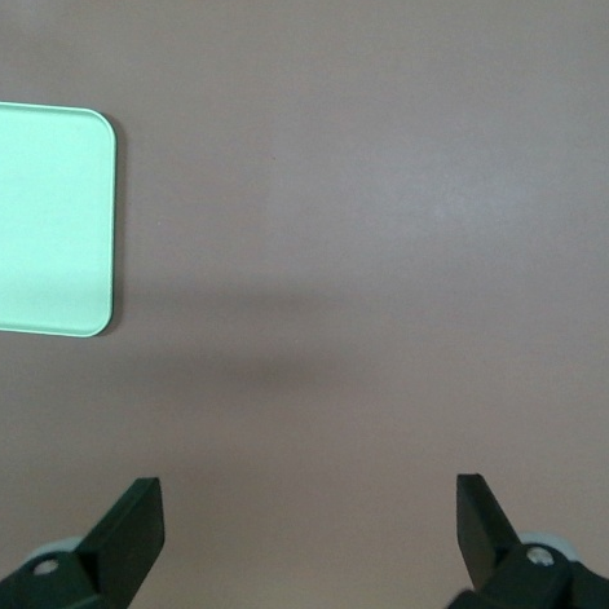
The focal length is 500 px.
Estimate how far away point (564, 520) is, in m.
0.626
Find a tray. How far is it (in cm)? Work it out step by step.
Position in the image: (20, 175)
Edges: (16, 330), (21, 105)
Apparent span = √((21 − 16)² + (330 − 105)²) = 225 px
Actual span ≈ 26.7 cm
Distance from the camera = focal length × actual span ÷ apparent span = 500 × 26.7 ÷ 225 = 59.3 cm
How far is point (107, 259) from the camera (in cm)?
59.5
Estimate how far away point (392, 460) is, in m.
0.621
